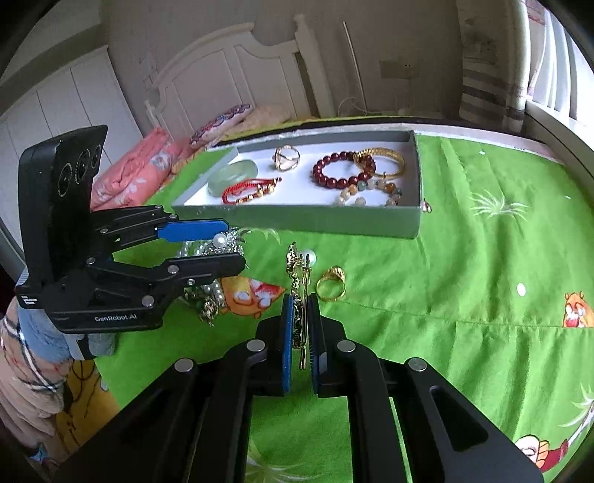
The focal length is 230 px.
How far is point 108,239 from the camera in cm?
12.8

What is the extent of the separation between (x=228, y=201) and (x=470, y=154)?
33.6 centimetres

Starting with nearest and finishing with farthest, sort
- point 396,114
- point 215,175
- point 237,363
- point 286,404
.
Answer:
point 237,363 < point 286,404 < point 215,175 < point 396,114

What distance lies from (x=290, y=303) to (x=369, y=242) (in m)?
0.10

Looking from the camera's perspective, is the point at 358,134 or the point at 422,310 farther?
the point at 358,134

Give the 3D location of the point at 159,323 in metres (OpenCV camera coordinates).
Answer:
(-0.074, 0.042, 0.101)

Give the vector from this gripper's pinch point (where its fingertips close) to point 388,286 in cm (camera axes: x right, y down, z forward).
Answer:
(6.0, -0.9, 1.7)

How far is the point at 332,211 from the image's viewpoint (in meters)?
0.18

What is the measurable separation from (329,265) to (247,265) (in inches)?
2.87

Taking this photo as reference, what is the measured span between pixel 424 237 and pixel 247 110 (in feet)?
3.69

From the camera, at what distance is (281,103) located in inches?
41.28

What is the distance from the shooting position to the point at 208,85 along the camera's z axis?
108.2cm

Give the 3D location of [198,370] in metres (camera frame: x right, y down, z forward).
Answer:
(-0.034, 0.043, 0.064)

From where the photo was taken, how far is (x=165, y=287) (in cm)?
11.1

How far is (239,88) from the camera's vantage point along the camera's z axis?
41.26 inches

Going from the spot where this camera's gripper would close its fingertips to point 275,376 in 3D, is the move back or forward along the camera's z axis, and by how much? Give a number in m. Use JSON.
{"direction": "back", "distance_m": 0.061}

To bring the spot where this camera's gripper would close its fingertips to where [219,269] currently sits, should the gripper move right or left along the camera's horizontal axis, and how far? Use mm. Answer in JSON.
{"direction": "left", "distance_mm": 52}

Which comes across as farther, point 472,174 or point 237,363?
point 472,174

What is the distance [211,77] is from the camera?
1037mm

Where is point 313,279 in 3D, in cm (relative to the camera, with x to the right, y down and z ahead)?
(1.1, 2.5, 16.9)

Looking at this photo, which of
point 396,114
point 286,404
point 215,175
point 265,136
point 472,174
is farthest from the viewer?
point 396,114

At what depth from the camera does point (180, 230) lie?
168 millimetres

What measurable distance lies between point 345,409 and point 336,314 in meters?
0.06

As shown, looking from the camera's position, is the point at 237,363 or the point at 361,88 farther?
the point at 361,88

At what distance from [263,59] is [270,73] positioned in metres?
0.10

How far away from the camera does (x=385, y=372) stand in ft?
0.23

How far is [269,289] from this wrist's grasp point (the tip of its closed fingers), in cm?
5.0
